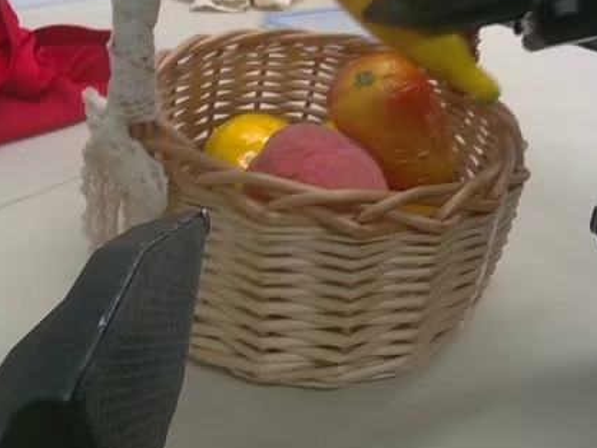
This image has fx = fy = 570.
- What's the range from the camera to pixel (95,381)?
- 6.1 cm
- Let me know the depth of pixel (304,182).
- 22.1 cm
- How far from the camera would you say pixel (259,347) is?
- 24.5 cm
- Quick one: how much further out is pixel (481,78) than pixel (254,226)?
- 6.2 cm
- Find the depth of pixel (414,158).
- 26.0 cm
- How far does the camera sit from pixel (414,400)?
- 26.4 cm
